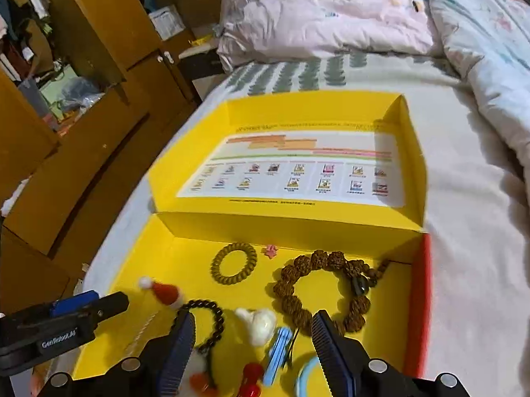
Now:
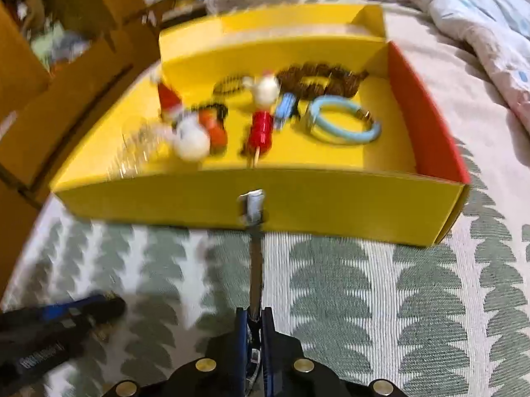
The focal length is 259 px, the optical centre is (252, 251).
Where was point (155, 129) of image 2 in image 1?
hidden
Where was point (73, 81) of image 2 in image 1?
[84, 141]
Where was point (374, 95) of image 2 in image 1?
[385, 317]
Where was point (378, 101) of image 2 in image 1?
[386, 331]
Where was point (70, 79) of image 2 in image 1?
[81, 140]
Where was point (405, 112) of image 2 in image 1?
[405, 366]
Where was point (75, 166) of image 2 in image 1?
[86, 356]
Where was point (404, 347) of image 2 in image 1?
out of view
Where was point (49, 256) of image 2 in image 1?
out of view
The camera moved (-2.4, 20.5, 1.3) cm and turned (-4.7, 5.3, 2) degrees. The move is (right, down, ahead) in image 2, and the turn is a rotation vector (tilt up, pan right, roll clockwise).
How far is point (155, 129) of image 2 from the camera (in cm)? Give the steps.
Match in image 1: hidden, so can't triangulate
Depth by eye: about 19.6 cm
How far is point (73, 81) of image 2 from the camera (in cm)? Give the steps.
Match in image 1: (84, 141)
Lens distortion: too large to triangulate
Depth by eye: about 64.7 cm
